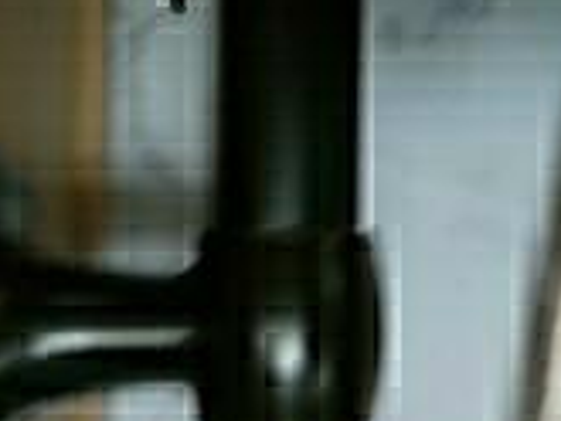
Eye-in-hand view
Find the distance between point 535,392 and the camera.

21.4 centimetres from the camera.

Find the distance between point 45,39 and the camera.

19.1 centimetres from the camera.

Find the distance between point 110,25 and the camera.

23.1 centimetres from the camera.

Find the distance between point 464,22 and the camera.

22.8 centimetres from the camera.

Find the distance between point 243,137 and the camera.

14.2 centimetres from the camera.

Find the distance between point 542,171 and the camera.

22.6 centimetres from the camera.

